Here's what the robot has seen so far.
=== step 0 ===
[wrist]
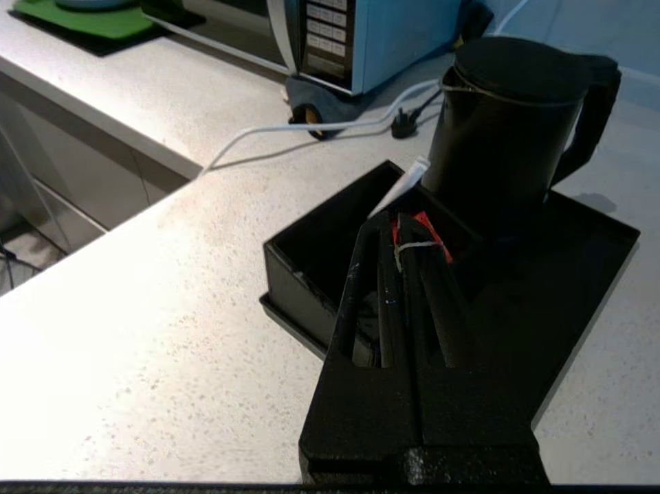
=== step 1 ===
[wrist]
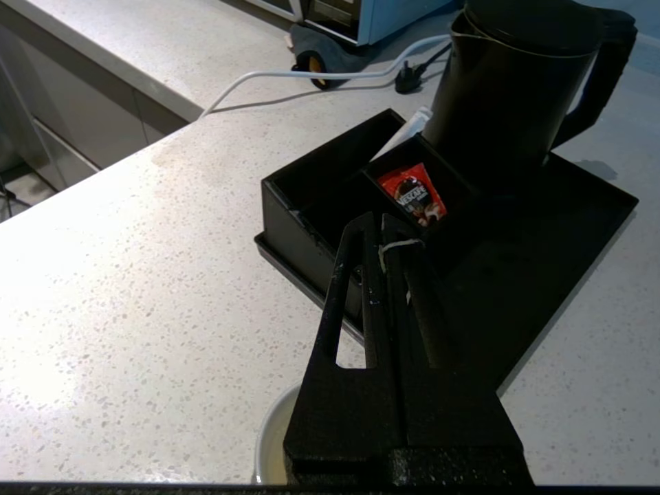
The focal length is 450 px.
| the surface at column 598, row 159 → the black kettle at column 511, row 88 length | 11 inches. |
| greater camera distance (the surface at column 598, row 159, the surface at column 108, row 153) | The surface at column 108, row 153. |
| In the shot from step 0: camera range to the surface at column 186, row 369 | 15 inches. |
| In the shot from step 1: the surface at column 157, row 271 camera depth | 16 inches. |
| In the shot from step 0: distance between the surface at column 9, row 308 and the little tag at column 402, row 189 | 15 inches. |
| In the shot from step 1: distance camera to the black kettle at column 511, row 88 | 14 inches. |
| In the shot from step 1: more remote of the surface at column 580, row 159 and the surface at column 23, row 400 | The surface at column 580, row 159. |
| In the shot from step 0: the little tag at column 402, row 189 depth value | 16 inches. |
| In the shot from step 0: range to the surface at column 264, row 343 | 16 inches. |
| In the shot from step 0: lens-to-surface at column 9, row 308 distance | 16 inches. |
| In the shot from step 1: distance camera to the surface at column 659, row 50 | 28 inches. |
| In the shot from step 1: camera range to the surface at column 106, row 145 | 37 inches. |
